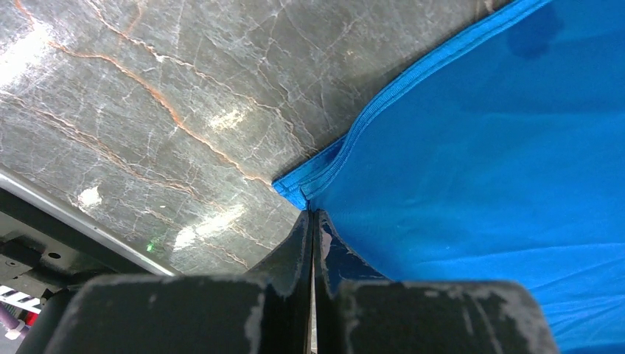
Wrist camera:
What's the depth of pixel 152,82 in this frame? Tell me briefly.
Pixel 152,82 lies at roughly 5.0 inches from the camera.
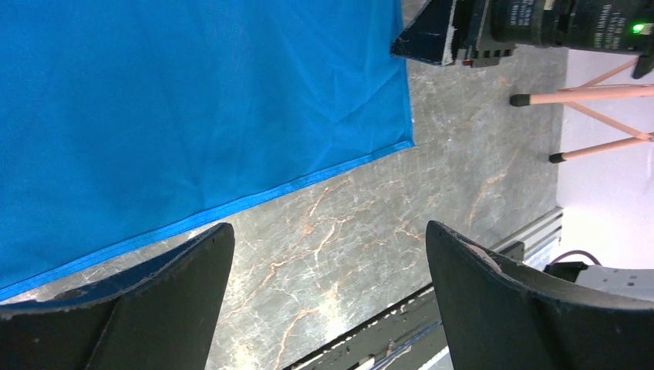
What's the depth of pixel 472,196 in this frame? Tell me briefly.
Pixel 472,196 lies at roughly 19.5 inches from the camera.
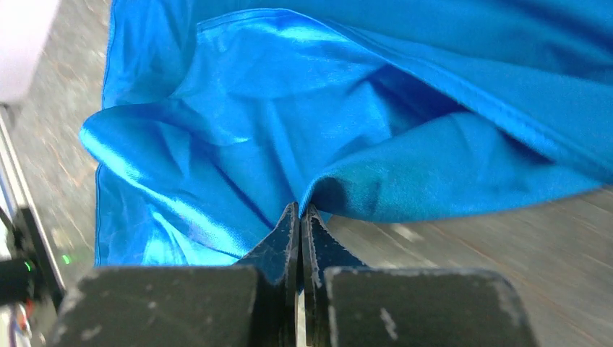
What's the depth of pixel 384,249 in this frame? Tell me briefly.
Pixel 384,249 lies at roughly 6.9 inches from the camera.
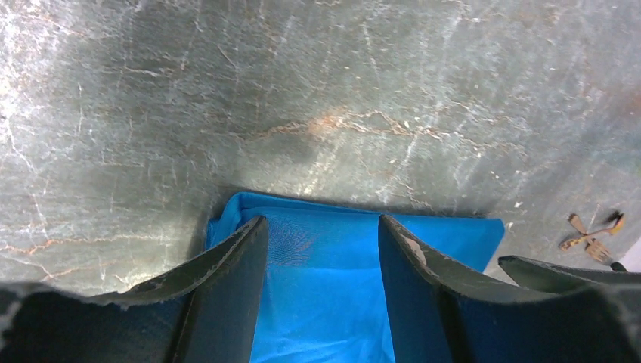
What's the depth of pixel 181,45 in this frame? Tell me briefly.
Pixel 181,45 lies at roughly 4.2 inches from the camera.
